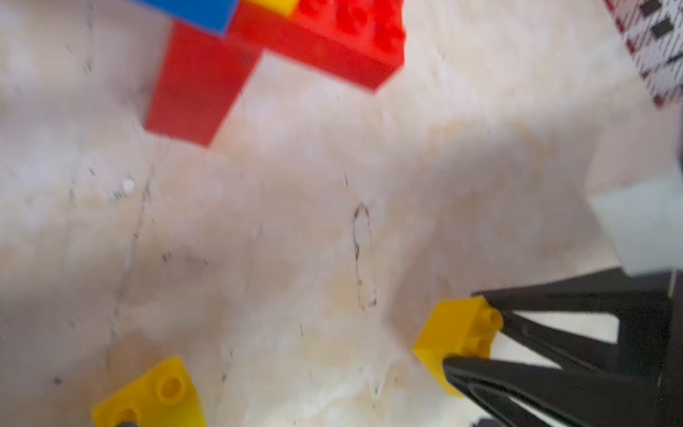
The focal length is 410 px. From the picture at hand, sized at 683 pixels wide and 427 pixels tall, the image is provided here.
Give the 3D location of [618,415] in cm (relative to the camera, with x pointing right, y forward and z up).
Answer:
(8.6, 14.0, -6.0)

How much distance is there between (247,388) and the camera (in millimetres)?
184

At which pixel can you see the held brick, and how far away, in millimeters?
[454, 337], 196 millimeters

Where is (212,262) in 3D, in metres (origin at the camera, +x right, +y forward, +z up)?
(-0.062, 0.191, -0.022)

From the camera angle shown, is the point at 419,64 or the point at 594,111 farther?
the point at 594,111

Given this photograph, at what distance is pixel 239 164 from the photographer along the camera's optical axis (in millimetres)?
213

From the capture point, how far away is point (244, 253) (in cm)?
20.1

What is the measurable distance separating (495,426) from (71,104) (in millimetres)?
197

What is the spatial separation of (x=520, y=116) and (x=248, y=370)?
305mm

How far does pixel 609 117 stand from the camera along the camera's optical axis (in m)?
0.465

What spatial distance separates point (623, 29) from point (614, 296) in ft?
1.842

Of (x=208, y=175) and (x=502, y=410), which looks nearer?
(x=502, y=410)

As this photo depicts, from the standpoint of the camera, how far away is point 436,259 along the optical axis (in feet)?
0.884

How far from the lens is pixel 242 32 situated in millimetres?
135

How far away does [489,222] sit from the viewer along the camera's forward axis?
1.014 feet

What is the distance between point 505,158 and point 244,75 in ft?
0.819

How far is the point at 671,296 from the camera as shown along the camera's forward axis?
16.2 centimetres

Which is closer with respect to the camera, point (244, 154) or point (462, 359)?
point (462, 359)
